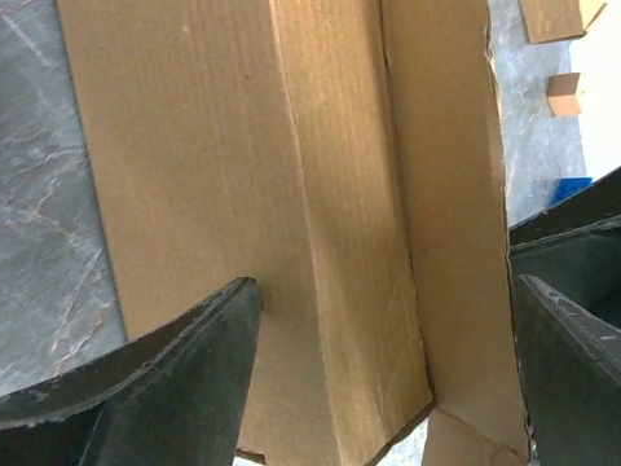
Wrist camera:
spatial distance the spot at pixel (57, 273) to the box at (250, 140): 9.0 cm
the box at (250, 140) distance from lens: 14.3 cm
far object the spot at pixel (57, 273) vs the spot at pixel (478, 258): The spot at pixel (57, 273)
lens-to-spot at pixel (157, 113) distance: 16.5 cm
